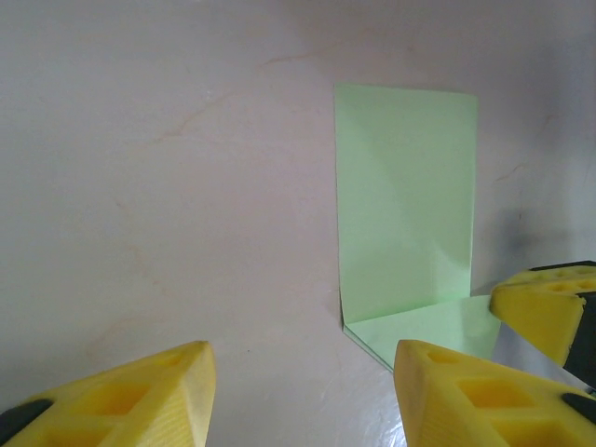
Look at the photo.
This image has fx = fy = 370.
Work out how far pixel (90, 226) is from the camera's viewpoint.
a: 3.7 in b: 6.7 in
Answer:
a
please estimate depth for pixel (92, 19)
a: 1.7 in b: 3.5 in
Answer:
b
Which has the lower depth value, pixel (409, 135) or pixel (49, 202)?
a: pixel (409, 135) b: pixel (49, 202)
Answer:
b
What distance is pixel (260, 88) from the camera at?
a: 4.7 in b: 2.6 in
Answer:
a
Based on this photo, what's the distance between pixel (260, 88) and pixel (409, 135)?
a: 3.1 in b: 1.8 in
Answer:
a
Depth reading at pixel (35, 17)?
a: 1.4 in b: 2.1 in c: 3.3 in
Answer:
c
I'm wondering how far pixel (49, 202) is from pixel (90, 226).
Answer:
0.4 in
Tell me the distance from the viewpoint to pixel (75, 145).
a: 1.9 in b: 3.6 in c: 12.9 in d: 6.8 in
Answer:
b
